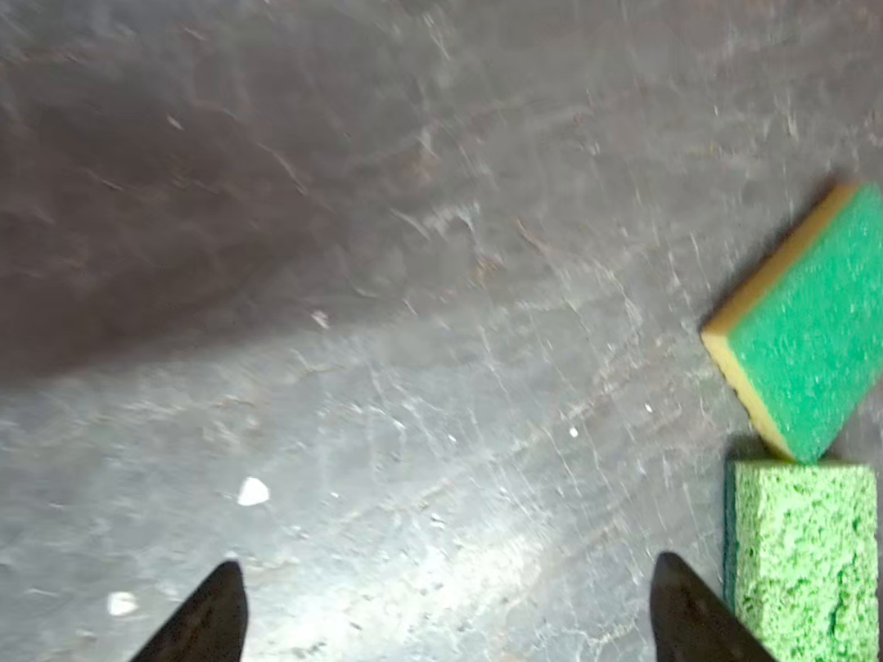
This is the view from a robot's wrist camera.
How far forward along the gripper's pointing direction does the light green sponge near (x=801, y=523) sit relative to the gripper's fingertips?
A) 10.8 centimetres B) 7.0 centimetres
A
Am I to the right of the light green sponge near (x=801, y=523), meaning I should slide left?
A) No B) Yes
A
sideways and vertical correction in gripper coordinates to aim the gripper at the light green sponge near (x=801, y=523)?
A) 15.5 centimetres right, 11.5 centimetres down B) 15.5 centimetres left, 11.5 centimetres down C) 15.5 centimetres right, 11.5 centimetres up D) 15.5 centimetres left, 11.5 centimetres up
A
